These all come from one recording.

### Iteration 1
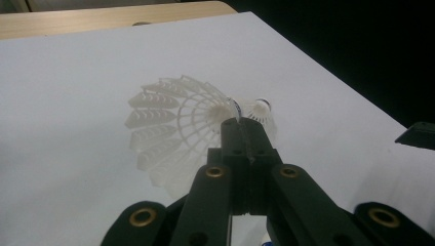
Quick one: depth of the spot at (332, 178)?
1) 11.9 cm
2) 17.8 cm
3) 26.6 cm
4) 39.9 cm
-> 3
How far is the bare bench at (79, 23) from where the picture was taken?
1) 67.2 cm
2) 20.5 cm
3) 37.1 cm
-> 3
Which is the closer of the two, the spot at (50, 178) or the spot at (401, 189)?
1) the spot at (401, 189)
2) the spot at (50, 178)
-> 2
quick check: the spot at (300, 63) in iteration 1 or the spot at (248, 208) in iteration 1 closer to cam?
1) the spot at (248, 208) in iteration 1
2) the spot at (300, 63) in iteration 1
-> 1

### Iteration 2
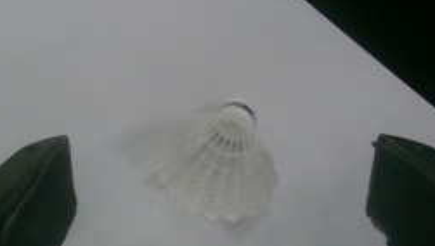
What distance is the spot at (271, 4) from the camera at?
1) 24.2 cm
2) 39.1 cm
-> 2

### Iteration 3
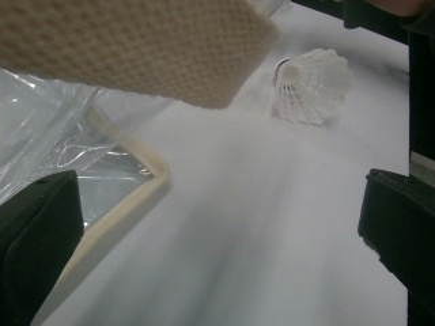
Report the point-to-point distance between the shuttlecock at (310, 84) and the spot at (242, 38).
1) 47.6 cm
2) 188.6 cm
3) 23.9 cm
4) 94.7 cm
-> 3
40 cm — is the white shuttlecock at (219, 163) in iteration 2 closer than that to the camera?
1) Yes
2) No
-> 1
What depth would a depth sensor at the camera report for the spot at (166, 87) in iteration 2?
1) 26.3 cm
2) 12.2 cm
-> 1
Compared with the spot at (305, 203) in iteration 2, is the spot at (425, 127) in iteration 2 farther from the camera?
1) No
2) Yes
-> 2
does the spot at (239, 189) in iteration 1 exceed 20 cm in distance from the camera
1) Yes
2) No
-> 2
